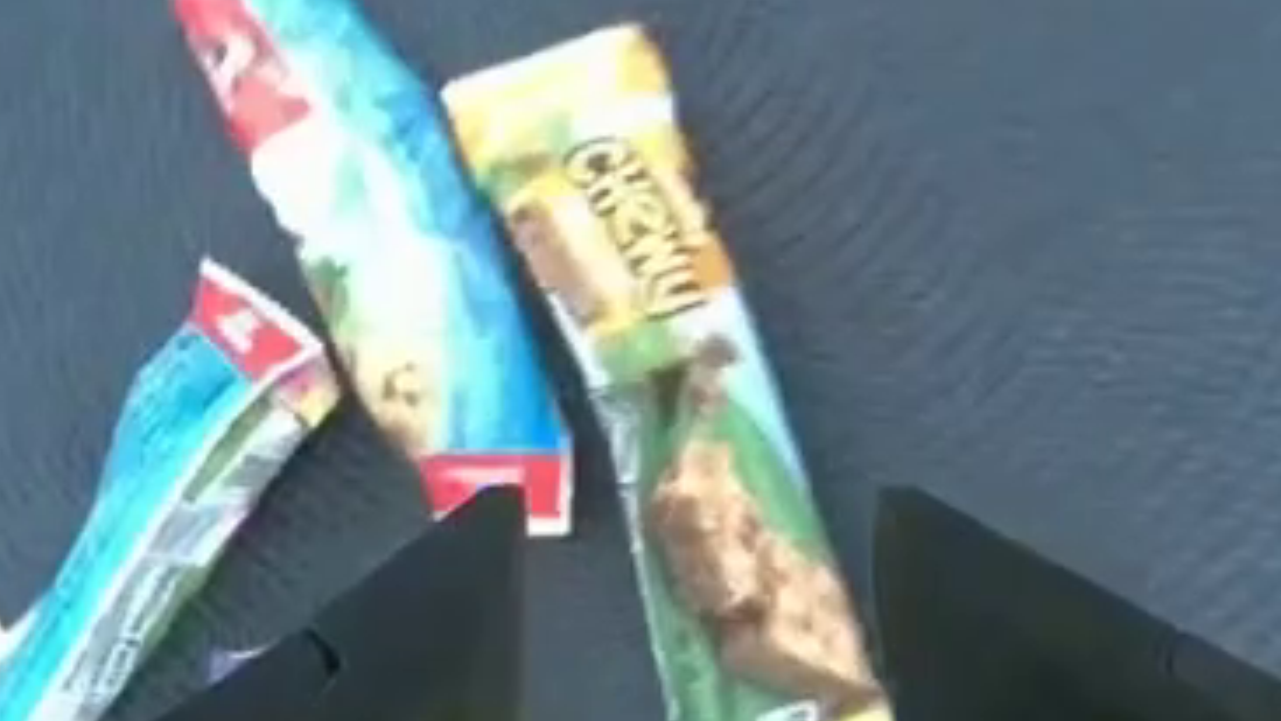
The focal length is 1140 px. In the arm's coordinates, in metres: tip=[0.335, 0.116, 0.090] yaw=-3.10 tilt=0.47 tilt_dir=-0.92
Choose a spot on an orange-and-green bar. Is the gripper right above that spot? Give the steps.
Orange-and-green bar: at (687, 456)
Spot straight below the gripper: (792, 459)
Offset right in the picture ≈ -0.018 m
Offset up in the picture ≈ 0.000 m
Picture right, in the arm's axes = (cos(yaw), sin(yaw)) = (cos(-3.10), sin(-3.10)) = (-0.999, -0.042)
Picture up, in the arm's axes = (-sin(yaw), cos(yaw)) = (0.042, -0.999)
Move = offset right × picture right + offset up × picture up = -0.018 × (-0.999, -0.042) + 0.000 × (0.042, -0.999) = (0.018, 0.001) m
Target = tip + move = (0.335, 0.116) + (0.018, 0.001) = (0.353, 0.117) m
Distance to move = √(0.018² + 0.001²) = 0.018 m
Lined up (within 0.02 m)? 0.018 < 0.02, so yes
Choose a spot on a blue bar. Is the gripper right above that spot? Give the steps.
Blue bar: at (344, 257)
Spot straight below the gripper: (792, 459)
Offset right in the picture ≈ -0.081 m
Offset up in the picture ≈ 0.035 m
Picture right, in the arm's axes = (cos(yaw), sin(yaw)) = (cos(-3.10), sin(-3.10)) = (-0.999, -0.042)
Picture up, in the arm's axes = (-sin(yaw), cos(yaw)) = (0.042, -0.999)
Move = offset right × picture right + offset up × picture up = -0.081 × (-0.999, -0.042) + 0.035 × (0.042, -0.999) = (0.082, -0.032) m
Target = tip + move = (0.335, 0.116) + (0.082, -0.032) = (0.417, 0.084) m
Distance to move = √(0.082² + (-0.032)²) = 0.088 m
Lined up (within 0.02 m)? 0.088 ≥ 0.02, so no
